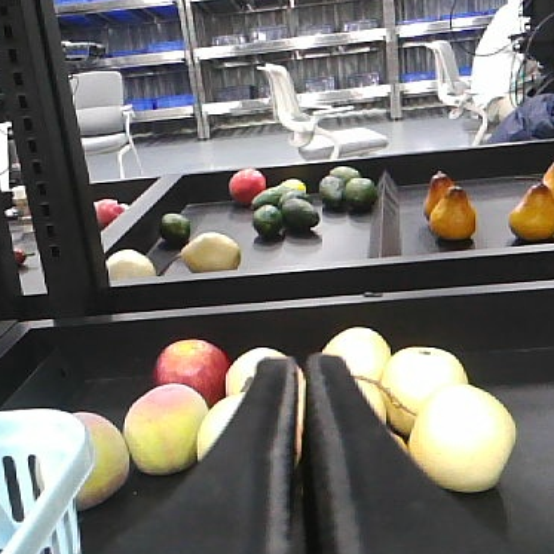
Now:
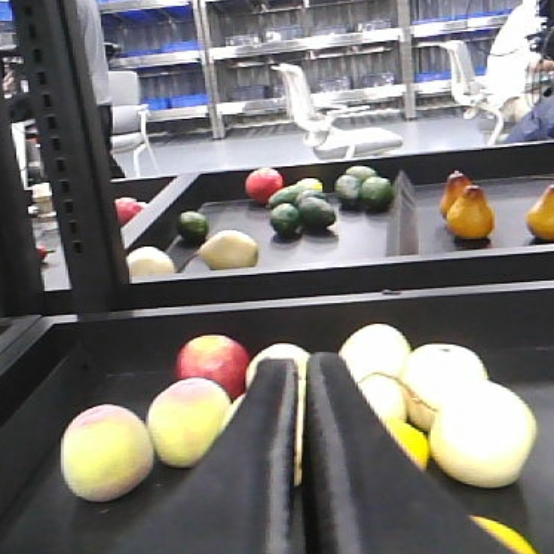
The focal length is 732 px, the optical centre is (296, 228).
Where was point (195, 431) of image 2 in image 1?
[172, 438]
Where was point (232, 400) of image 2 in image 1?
[210, 406]
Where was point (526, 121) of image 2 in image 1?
[510, 121]
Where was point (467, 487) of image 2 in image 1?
[449, 491]
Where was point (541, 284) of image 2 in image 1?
[522, 286]
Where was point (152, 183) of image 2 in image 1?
[134, 185]
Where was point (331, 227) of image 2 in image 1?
[315, 229]
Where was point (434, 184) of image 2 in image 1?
[418, 185]
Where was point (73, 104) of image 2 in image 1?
[50, 105]
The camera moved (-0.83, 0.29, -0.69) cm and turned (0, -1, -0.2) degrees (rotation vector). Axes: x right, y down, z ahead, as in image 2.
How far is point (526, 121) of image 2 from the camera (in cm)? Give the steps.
Match in image 1: (510, 121)
Lens distortion: small
With the camera's turn undone = (510, 121) rotated by (0, 1, 0.2) degrees = (524, 121)
Shift in x = 524 - 526 = -2 px, too small to triangulate
Depth ≈ 178.7 cm
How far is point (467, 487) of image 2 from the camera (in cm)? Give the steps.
Match in image 1: (449, 491)
Lens distortion: small
With the camera's turn undone = (449, 491) rotated by (0, 1, 0.2) degrees = (461, 493)
Shift in x = 461 - 467 = -6 px, too small to triangulate
Depth ≈ 58.6 cm
